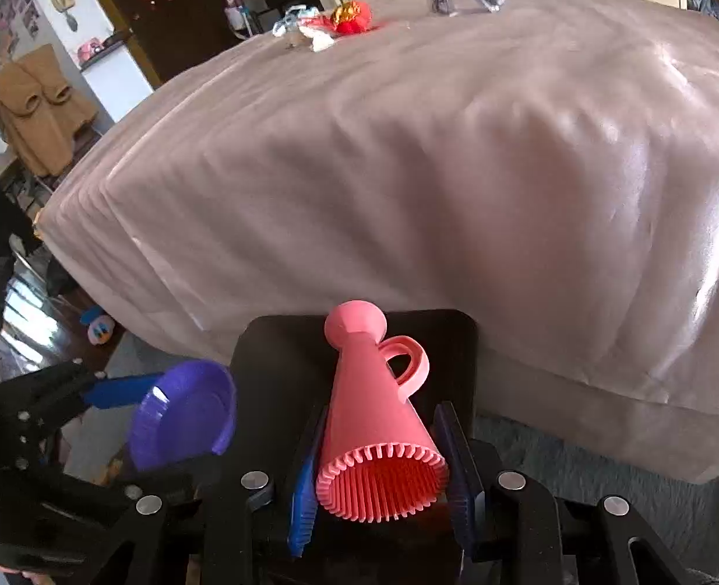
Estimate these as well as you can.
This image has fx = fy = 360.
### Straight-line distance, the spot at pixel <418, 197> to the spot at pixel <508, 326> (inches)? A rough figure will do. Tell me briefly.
That's roughly 4 in.

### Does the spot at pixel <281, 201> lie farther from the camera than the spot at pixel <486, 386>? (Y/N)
N

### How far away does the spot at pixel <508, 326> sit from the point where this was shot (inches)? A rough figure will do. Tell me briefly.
Somewhere near 7 in.

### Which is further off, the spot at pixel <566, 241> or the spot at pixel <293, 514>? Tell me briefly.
I'd go with the spot at pixel <566, 241>.

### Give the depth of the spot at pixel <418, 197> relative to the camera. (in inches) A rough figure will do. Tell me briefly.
It's roughly 6 in from the lens.

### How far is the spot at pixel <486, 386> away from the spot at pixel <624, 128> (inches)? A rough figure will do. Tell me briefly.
About 9 in.

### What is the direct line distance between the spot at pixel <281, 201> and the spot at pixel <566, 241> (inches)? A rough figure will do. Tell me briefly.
Just about 5 in.

